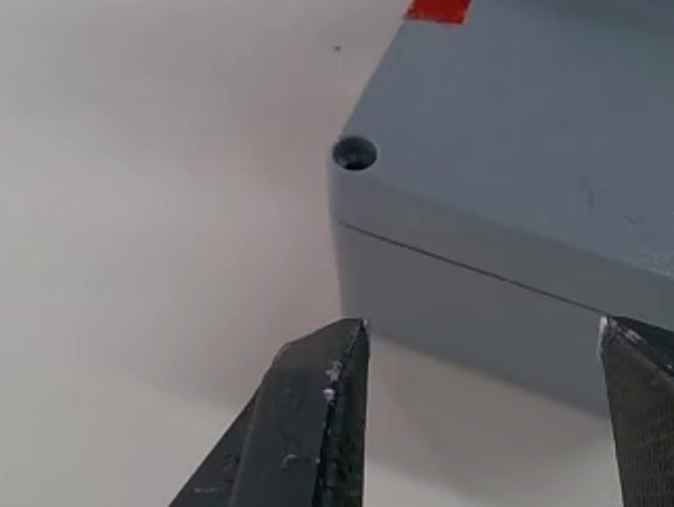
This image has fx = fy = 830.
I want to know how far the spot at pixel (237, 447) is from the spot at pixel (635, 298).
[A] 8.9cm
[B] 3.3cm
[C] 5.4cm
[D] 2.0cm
[A] 8.9cm

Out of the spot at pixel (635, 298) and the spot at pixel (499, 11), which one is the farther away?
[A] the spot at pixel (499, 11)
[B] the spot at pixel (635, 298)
[A] the spot at pixel (499, 11)

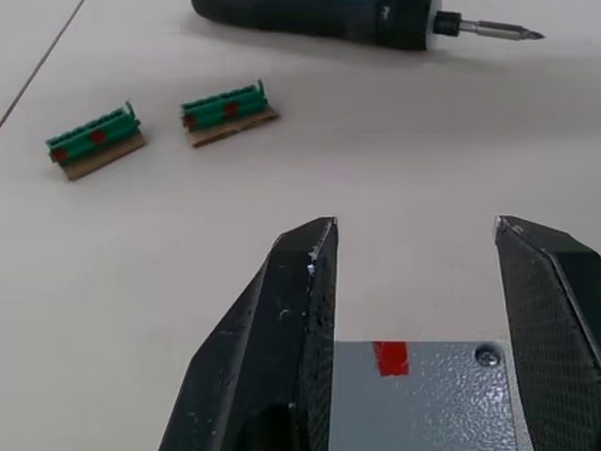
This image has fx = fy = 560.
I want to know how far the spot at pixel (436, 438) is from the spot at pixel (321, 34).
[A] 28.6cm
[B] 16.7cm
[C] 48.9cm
[A] 28.6cm

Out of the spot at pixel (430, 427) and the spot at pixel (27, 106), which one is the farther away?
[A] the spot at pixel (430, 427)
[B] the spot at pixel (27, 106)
[B] the spot at pixel (27, 106)

